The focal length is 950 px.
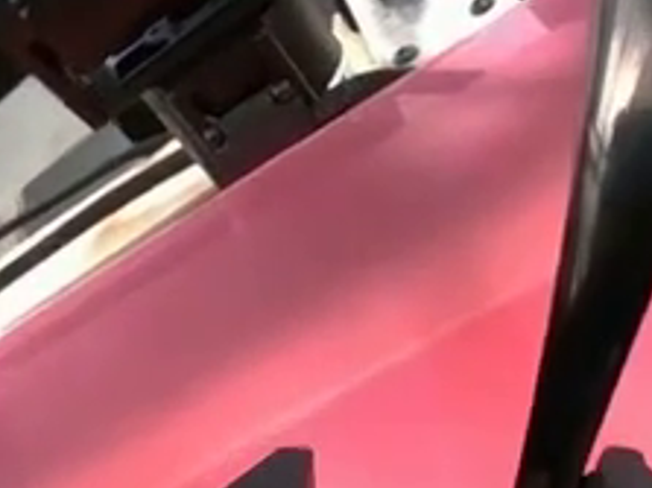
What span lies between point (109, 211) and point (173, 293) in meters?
0.180

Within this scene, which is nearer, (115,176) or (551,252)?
(551,252)

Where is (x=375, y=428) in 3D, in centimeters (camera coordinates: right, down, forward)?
(1.3, 4.9, 24.6)

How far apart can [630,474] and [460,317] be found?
0.167 meters

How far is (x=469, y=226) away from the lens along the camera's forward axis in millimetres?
266

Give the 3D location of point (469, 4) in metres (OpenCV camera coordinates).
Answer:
(0.050, -0.082, 0.335)

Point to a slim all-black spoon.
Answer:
(606, 299)

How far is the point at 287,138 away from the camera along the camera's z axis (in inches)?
10.72

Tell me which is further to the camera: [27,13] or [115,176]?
[115,176]

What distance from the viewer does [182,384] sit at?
281mm

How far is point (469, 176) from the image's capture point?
261 mm

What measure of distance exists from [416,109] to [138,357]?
0.347 ft

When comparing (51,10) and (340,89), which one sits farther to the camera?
(340,89)

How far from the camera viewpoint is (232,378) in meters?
0.281

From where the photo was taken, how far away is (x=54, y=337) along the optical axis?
265 millimetres

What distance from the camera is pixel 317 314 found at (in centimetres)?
27.6

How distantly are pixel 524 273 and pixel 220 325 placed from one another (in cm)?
8.8

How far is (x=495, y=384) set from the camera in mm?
235
